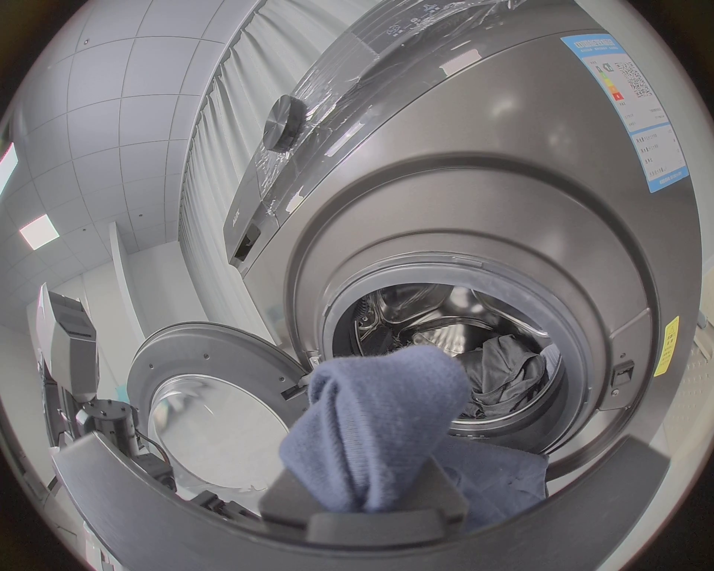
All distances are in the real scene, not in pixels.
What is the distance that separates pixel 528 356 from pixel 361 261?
354 millimetres

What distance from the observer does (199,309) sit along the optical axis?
300.2 cm

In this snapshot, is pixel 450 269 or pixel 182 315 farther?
pixel 182 315

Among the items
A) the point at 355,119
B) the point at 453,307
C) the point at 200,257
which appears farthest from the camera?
the point at 200,257

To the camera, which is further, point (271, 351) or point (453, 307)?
point (453, 307)

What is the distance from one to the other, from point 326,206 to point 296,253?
77 mm

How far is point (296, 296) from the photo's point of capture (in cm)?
27.0

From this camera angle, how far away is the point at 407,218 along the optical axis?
0.142 m

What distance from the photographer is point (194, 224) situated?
6.825 ft

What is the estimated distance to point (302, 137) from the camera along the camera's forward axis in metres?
0.144

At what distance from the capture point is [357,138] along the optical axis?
12.6cm

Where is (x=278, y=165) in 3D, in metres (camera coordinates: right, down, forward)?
(-0.083, -0.126, 0.174)

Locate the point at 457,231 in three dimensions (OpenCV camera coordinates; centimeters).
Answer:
(7.1, -3.8, 12.5)

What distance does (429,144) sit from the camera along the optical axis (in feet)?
0.341

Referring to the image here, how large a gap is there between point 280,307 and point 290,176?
0.200 meters

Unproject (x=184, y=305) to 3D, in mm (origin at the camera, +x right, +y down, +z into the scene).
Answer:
(-3211, 388, 2832)

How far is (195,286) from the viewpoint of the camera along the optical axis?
10.112ft

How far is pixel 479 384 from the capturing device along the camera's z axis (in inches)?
12.66

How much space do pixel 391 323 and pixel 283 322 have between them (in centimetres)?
34.2

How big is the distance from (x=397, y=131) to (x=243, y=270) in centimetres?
34.3

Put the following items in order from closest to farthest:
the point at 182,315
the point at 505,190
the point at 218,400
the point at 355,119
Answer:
the point at 505,190
the point at 355,119
the point at 218,400
the point at 182,315

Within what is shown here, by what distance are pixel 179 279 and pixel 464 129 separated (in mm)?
4477

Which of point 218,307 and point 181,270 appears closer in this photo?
point 218,307
